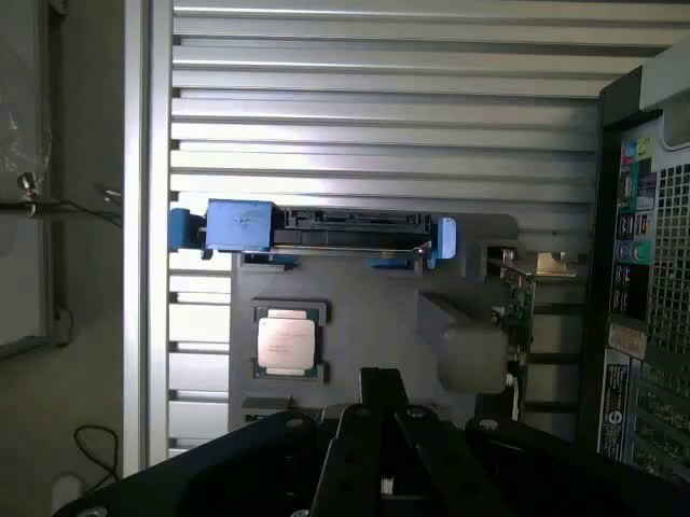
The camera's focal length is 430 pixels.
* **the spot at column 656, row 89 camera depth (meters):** 0.249
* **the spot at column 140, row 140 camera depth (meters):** 0.332
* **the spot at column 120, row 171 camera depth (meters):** 1.171
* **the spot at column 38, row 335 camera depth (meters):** 1.104
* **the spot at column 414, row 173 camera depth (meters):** 0.331
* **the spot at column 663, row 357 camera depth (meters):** 0.259
